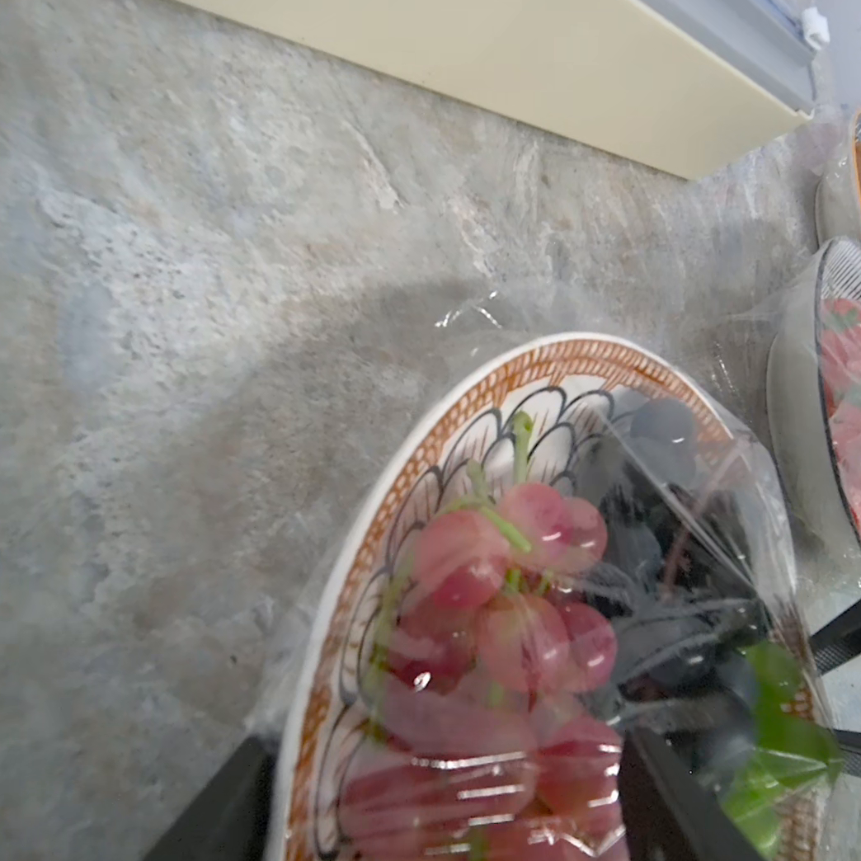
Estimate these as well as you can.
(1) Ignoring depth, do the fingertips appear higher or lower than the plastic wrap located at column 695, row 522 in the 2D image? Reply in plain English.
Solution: In the 2D image, the fingertips appear lower than the plastic wrap located at column 695, row 522.
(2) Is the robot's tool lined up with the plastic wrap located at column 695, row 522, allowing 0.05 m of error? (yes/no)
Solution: No.
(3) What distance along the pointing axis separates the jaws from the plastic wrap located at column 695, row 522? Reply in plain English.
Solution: That'd be 0.070 m.
